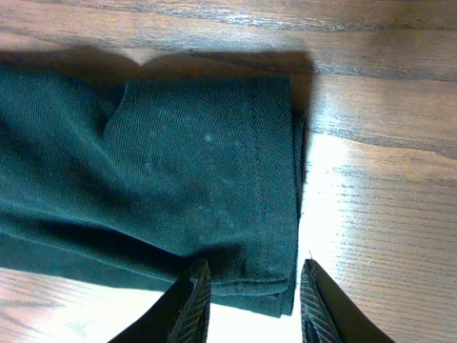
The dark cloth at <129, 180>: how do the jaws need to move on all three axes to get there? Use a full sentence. Seen from the gripper's frame, the fingertips reach the dark cloth at <129, 180> by moving 6.2 cm left, 0.5 cm up and 6.1 cm forward.
